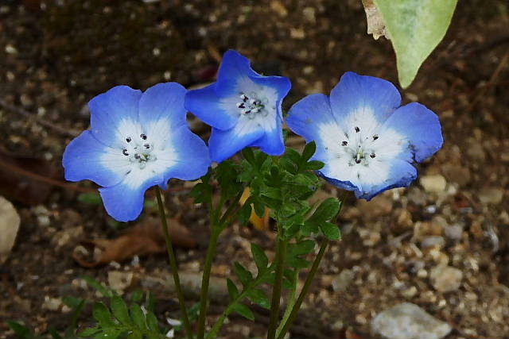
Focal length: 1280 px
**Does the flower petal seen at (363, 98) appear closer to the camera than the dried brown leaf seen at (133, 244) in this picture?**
Yes.

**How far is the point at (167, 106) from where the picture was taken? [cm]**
About 22.5 centimetres from the camera.

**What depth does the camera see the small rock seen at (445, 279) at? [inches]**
Looks like 12.4 inches.

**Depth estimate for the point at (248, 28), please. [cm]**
About 37.8 centimetres.

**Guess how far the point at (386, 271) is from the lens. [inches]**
Estimated at 12.5 inches.

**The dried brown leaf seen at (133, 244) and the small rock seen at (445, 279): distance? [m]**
Straight line: 0.077 metres.

